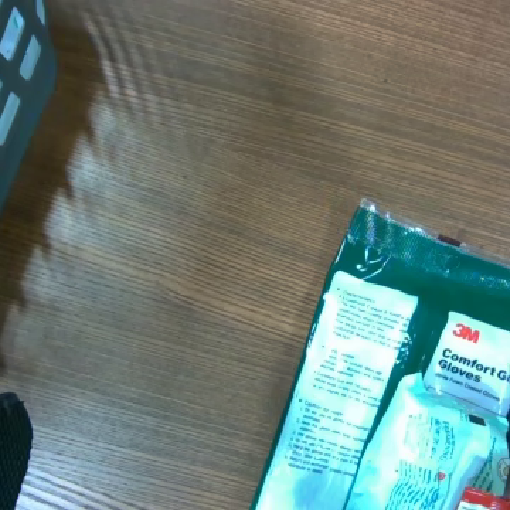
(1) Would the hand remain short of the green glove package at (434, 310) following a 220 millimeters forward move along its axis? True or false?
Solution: False
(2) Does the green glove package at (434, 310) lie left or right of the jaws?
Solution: Right
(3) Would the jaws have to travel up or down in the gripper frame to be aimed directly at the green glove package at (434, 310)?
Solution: Down
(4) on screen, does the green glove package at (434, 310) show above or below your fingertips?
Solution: Above
